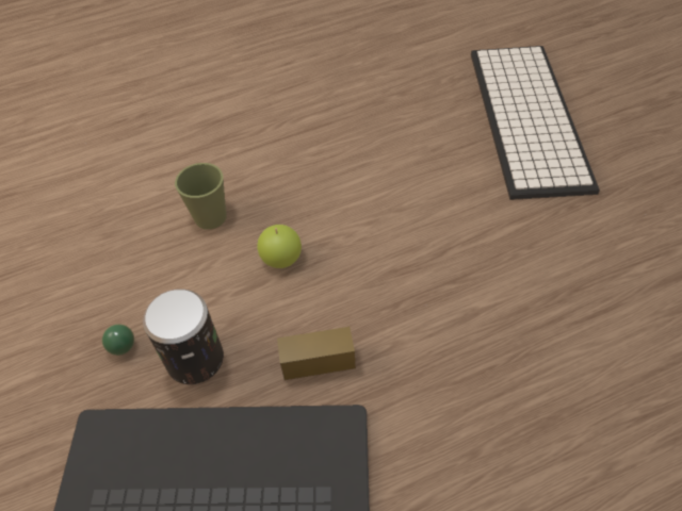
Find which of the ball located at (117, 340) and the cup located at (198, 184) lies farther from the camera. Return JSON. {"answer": "cup"}
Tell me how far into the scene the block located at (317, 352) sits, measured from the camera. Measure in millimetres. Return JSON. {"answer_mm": 775}
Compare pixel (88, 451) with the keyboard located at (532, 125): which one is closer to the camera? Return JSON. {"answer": "pixel (88, 451)"}
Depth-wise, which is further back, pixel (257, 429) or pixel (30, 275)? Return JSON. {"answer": "pixel (30, 275)"}
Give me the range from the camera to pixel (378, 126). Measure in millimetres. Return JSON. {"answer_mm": 1083}
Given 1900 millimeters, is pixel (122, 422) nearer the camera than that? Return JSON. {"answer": true}
